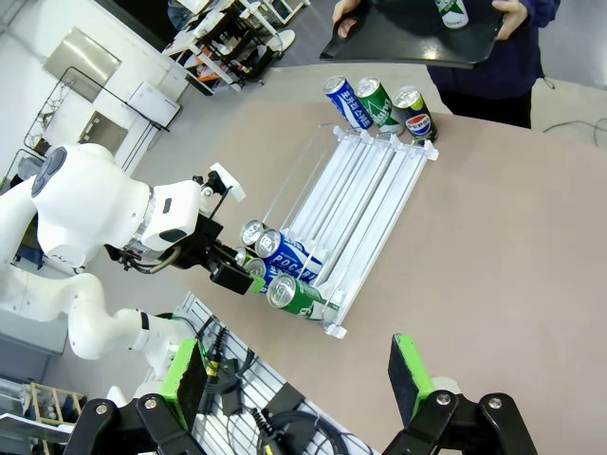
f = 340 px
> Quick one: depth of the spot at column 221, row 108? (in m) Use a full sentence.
In this image, the depth of the spot at column 221, row 108 is roughly 3.151 m.
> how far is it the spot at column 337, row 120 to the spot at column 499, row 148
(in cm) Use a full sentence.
The segment joining the spot at column 337, row 120 and the spot at column 499, row 148 has a length of 39.3 cm.
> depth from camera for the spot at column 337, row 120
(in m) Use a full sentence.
The spot at column 337, row 120 has a depth from the camera of 0.791 m.
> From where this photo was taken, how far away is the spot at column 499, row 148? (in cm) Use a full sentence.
The depth of the spot at column 499, row 148 is 52.6 cm.
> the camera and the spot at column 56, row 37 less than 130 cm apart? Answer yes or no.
No
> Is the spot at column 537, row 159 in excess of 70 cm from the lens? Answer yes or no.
No
